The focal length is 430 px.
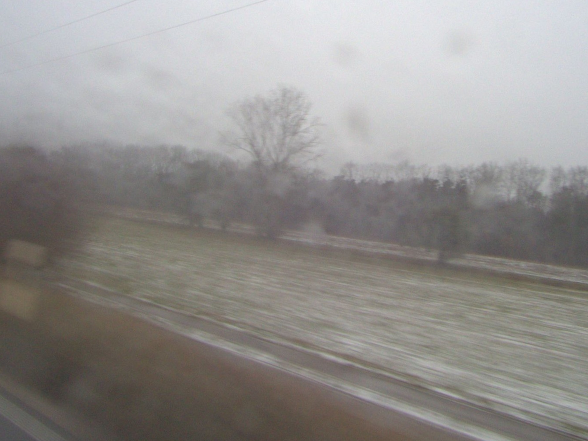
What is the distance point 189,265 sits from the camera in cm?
3324

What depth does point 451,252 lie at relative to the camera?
5380cm

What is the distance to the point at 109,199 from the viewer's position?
35.1ft

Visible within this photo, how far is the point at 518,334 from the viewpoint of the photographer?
66.1 ft

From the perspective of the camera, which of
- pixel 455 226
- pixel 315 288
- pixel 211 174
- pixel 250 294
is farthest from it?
pixel 211 174

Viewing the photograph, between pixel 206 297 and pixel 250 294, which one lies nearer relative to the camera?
pixel 206 297

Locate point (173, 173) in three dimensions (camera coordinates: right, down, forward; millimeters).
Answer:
(-20410, -7598, 74898)

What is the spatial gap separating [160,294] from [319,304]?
7.97 metres

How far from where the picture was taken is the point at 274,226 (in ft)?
228

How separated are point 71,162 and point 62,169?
54cm

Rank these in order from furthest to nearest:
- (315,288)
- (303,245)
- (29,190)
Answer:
(303,245) > (315,288) > (29,190)

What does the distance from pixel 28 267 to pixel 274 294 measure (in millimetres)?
19748

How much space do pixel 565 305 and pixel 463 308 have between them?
13.2 m

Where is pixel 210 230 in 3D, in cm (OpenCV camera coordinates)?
(-1394, 172, 7321)

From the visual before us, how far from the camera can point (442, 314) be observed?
77.3ft

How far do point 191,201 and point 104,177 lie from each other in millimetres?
64832

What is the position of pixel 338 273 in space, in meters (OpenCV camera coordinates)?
(3.96, 4.59, 37.78)

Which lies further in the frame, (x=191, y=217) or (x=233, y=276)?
(x=191, y=217)

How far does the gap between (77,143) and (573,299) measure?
42.0 m

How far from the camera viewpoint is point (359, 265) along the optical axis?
45.9 metres

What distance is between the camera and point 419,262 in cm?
5615

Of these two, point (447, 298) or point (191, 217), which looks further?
point (191, 217)

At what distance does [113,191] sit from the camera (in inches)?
418
